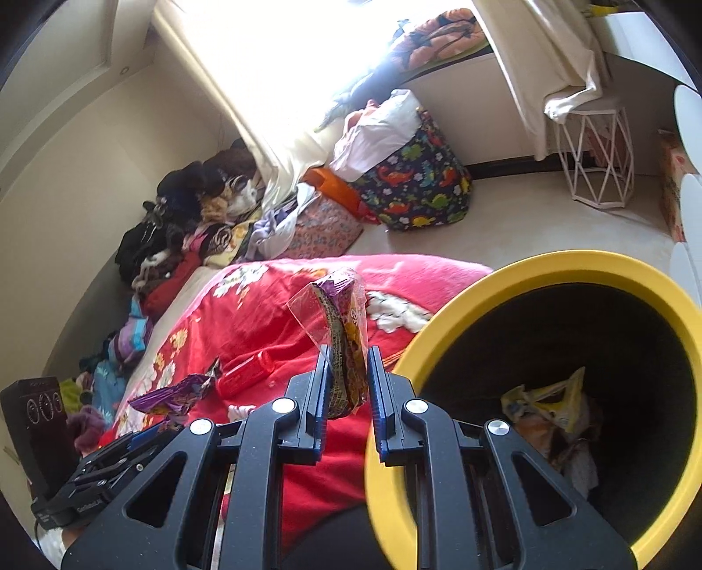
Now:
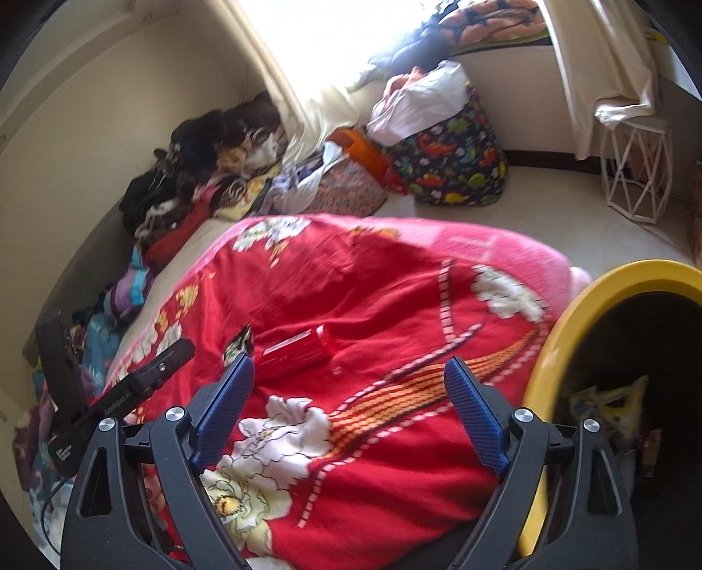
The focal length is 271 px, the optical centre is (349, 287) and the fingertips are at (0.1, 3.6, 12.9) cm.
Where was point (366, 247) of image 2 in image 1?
[299, 287]
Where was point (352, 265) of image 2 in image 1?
[288, 302]
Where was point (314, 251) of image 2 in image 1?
[264, 294]
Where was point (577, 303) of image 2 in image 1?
[438, 314]
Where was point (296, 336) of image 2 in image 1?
[245, 361]
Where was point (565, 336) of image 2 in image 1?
[422, 345]
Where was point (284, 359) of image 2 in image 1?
[238, 378]
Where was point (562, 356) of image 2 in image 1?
[418, 363]
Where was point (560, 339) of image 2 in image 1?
[415, 348]
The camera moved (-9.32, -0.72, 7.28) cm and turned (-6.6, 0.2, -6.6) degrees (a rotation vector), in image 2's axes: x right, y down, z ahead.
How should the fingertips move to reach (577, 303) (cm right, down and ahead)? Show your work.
Same point in image 1: (438, 314)
Lens distortion: too large to triangulate
Depth ~ 14.5 cm
Right of the camera ~ 16.8 cm
Down from the camera ~ 1.2 cm
Offset = (right, down, depth) - fingertips = (16.8, 1.2, 14.5) - (0.1, 3.6, 12.9) = (16.7, -2.4, 1.6) cm
Would closing now pinch that exact spot? no
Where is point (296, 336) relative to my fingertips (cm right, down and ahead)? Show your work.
Same point in image 1: (245, 361)
Lens distortion: too large to triangulate
Depth ~ 26.7 cm
Right of the camera ~ -5.4 cm
Down from the camera ~ 4.9 cm
Offset = (right, down, depth) - fingertips = (-5.4, 4.9, 26.7) - (0.1, 3.6, 12.9) = (-5.5, 1.3, 13.8) cm
Would closing now pinch that exact spot? no
